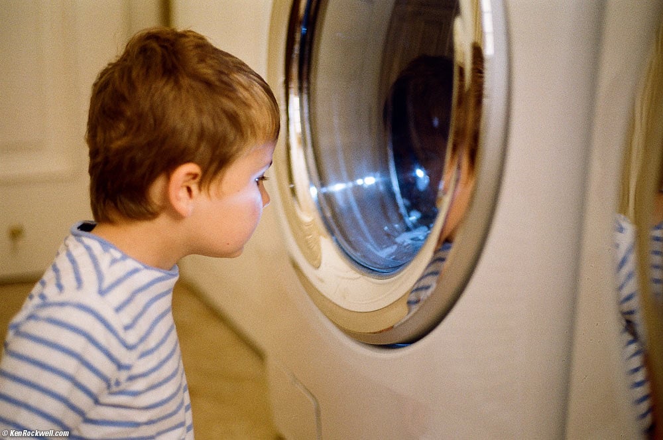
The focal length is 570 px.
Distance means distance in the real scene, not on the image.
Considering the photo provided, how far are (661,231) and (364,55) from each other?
54cm

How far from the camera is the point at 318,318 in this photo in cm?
77

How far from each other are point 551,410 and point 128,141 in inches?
19.0

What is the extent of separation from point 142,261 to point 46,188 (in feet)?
4.67

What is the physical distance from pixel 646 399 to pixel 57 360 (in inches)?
18.7

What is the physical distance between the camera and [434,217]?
2.49 feet

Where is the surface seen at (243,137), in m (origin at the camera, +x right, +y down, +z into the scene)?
(-0.09, -0.09, 0.61)

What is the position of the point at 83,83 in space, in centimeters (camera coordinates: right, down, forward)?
(-78, -43, 179)

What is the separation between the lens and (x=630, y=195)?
0.38 metres

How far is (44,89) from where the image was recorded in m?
1.76

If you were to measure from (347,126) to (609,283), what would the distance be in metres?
0.48

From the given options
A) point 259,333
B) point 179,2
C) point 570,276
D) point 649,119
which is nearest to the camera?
point 649,119

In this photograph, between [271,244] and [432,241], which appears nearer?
[432,241]

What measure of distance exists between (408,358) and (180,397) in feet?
0.87

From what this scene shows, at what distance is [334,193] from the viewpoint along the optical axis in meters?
0.82

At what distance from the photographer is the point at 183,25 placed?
1661 mm

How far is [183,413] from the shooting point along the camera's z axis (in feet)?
2.16

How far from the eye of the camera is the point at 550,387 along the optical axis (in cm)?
49

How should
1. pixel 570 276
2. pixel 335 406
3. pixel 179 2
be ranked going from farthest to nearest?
1. pixel 179 2
2. pixel 335 406
3. pixel 570 276

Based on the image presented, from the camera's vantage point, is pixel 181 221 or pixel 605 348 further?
pixel 181 221

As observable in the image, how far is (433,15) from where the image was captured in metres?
0.72

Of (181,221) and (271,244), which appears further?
(271,244)

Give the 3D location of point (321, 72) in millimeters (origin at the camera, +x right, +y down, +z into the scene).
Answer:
(-15, -210, 811)
